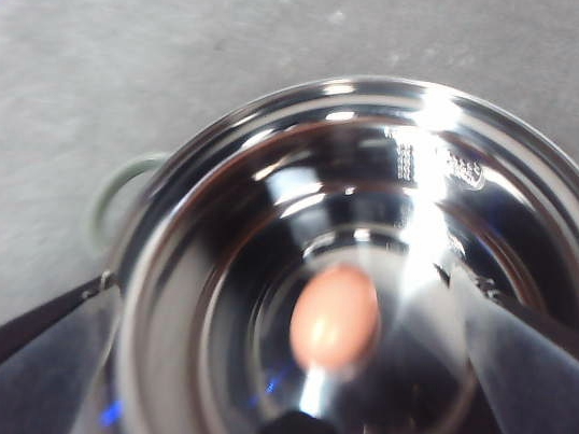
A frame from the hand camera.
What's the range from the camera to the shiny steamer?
246mm
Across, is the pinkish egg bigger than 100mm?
no
